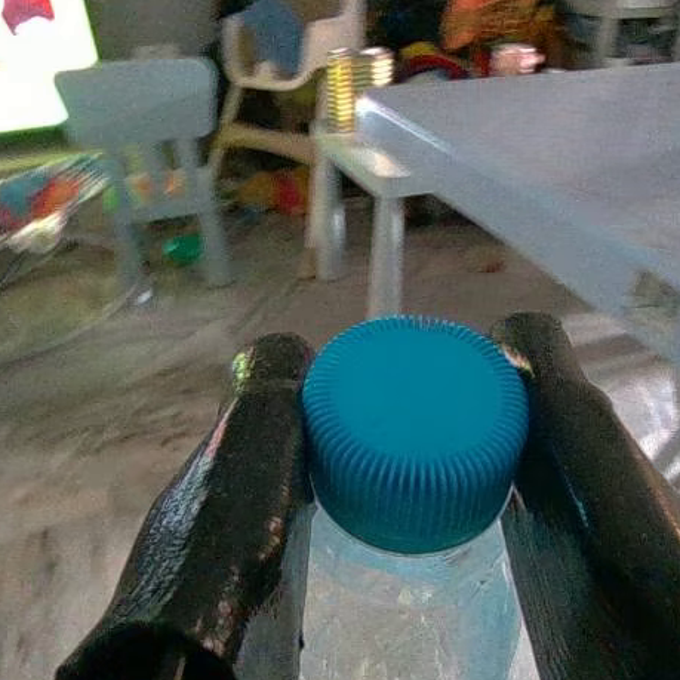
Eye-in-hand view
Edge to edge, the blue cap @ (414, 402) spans 3 cm.
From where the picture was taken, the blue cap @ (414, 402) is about 8 cm away.
